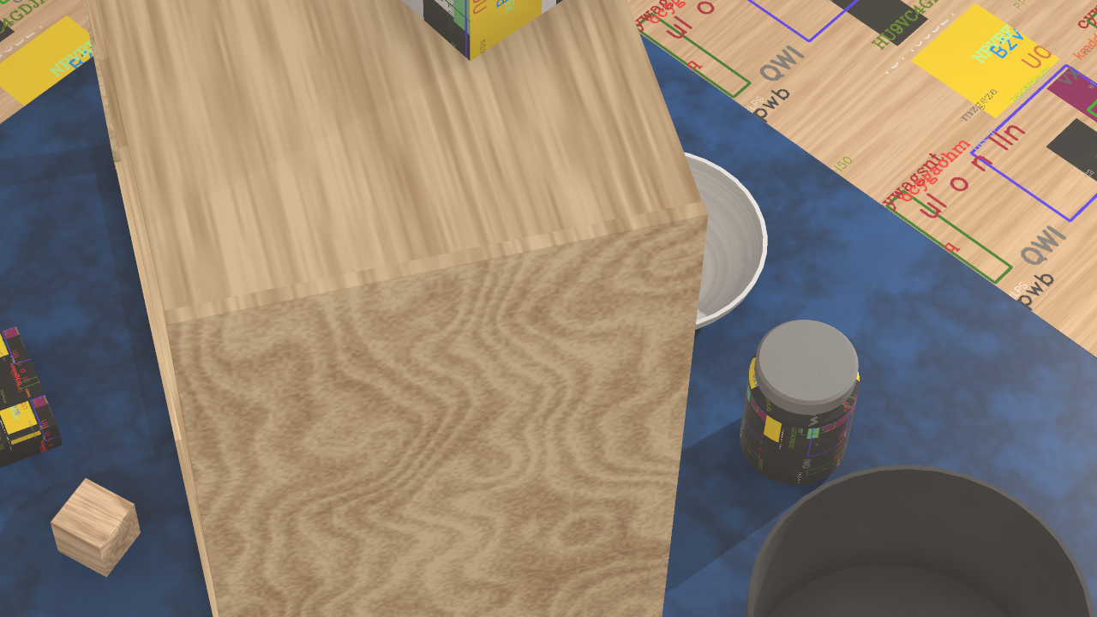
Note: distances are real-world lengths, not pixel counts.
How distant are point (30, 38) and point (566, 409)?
1697 mm

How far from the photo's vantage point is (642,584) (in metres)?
1.42

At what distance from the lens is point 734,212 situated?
5.806 feet

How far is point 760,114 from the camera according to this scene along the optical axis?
2770mm

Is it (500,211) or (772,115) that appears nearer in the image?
(500,211)

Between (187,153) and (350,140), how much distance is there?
0.07 metres

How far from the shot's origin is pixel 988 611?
1.62 meters

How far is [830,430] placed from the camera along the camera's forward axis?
5.314ft

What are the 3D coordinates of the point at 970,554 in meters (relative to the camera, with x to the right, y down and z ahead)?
(0.261, 0.152, 1.603)

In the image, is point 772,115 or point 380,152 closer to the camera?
point 380,152

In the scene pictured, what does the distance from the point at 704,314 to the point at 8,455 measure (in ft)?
1.52

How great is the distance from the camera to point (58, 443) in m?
1.68

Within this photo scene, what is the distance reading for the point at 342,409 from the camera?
1.20 metres

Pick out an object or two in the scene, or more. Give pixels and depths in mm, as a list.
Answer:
- cube (95, 527): 1604 mm

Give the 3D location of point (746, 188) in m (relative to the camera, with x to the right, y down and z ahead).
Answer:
(0.134, -0.081, 1.759)

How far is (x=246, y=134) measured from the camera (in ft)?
3.83

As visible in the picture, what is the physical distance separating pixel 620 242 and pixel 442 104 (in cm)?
10.7

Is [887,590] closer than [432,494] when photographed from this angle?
No
